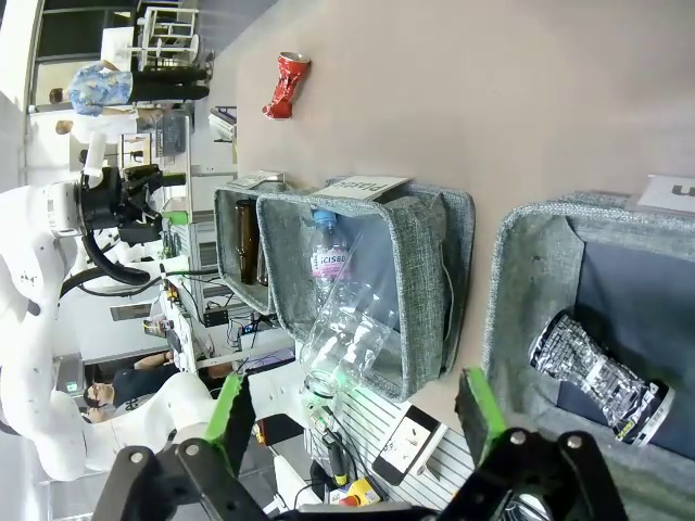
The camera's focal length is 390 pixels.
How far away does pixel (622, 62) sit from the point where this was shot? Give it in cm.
Around 22.6 cm.
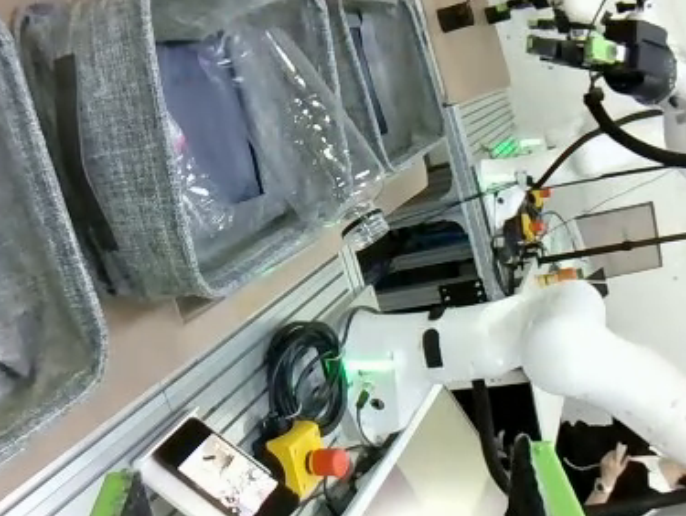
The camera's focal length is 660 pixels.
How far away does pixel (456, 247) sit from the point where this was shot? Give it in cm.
Around 234.1 cm.
